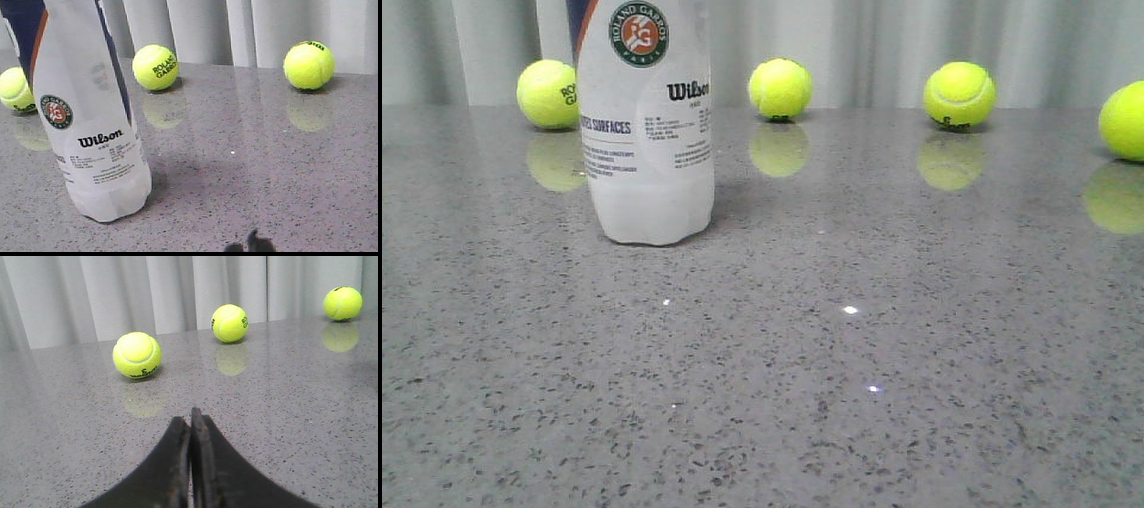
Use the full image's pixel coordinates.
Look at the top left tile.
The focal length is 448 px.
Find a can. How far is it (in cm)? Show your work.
Pixel: (79, 89)
Edges: (38, 109), (123, 78)
Size in the image = √((123 − 38)² + (109 − 78)²) = 90 px
True size ≈ 6.9 cm
Depth = focal length × true size ÷ size in the image = 448 × 6.9 ÷ 90 = 34.3 cm
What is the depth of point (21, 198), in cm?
46.6
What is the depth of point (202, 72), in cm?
74.7
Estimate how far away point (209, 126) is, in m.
0.57
